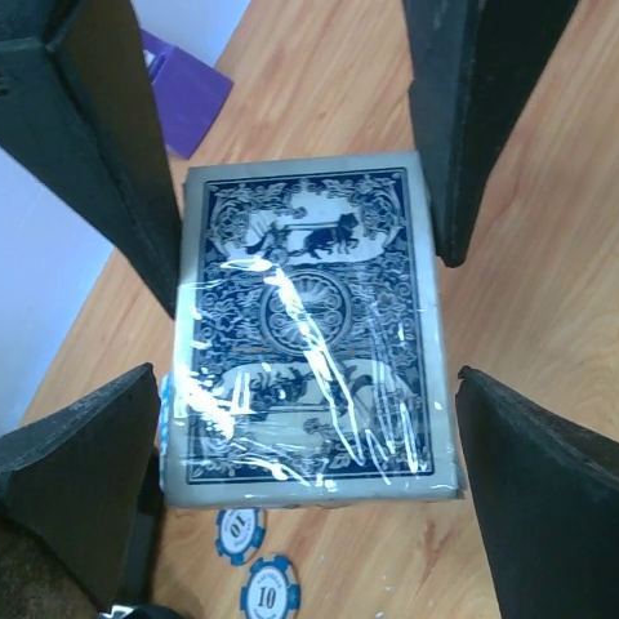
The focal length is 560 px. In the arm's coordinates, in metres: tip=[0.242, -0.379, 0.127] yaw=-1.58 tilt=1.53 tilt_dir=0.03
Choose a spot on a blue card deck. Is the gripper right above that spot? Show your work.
Blue card deck: at (310, 329)
Where the gripper would land: (308, 379)
Error right in the picture ≈ 0.017 m
Error up in the picture ≈ -0.001 m
Picture right, in the arm's axes = (cos(yaw), sin(yaw)) = (cos(-1.58), sin(-1.58)) = (-0.009, -1.000)
Picture up, in the arm's axes = (-sin(yaw), cos(yaw)) = (1.000, -0.009)
Move = error right × picture right + error up × picture up = 0.017 × (-0.009, -1.000) + (-0.001) × (1.000, -0.009) = (-0.001, -0.017) m
Goal = tip + move = (0.242, -0.379) + (-0.001, -0.017) = (0.241, -0.396) m
Distance to move = √((-0.001)² + (-0.017)²) = 0.017 m
Lined up (within 0.02 m)? 0.017 < 0.02, so yes
